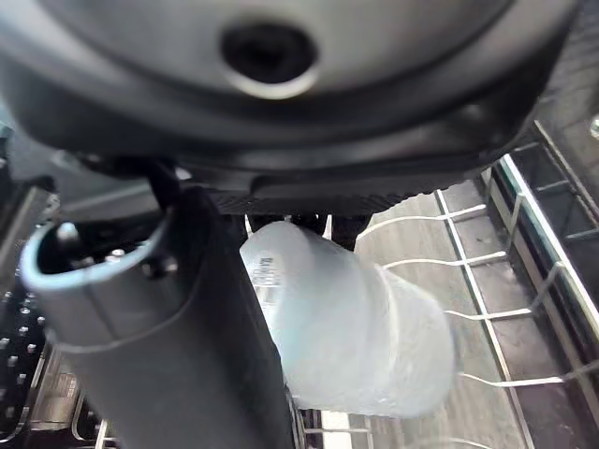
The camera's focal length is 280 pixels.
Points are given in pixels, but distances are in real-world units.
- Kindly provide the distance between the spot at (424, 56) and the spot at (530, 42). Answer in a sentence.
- That's roughly 0.018 m.
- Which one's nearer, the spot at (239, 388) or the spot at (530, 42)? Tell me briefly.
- Should be the spot at (530, 42).
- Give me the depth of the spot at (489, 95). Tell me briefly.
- 0.052 m.
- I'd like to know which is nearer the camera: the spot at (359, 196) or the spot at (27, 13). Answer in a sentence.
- The closer one is the spot at (27, 13).
